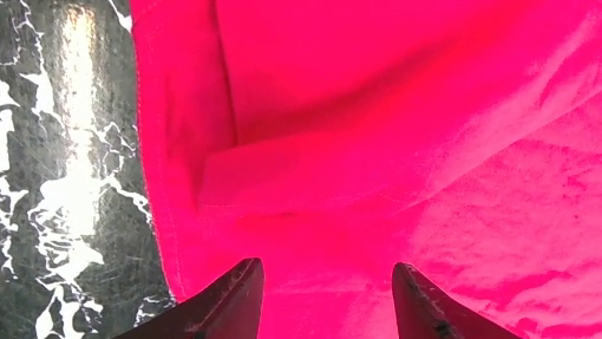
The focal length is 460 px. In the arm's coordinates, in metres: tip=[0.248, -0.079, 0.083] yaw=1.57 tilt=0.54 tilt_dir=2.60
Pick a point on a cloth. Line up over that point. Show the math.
Cloth: at (426, 137)
Going straight down, the gripper lands at: (292, 210)
Error right in the picture ≈ 0.056 m
Error up in the picture ≈ 0.030 m
Picture right, in the arm's axes = (cos(yaw), sin(yaw)) = (cos(1.57), sin(1.57)) = (0.001, 1.000)
Picture up, in the arm's axes = (-sin(yaw), cos(yaw)) = (-1.000, 0.001)
Move = error right * picture right + error up * picture up = 0.056 * (0.001, 1.000) + 0.030 * (-1.000, 0.001) = (-0.030, 0.056) m
Goal = tip + move = (0.248, -0.079) + (-0.030, 0.056) = (0.218, -0.023) m
Length of the move = sqrt((-0.030)^2 + 0.056^2) = 0.064 m
Lined up already (within 0.02 m)? 0.064 >= 0.02, so no
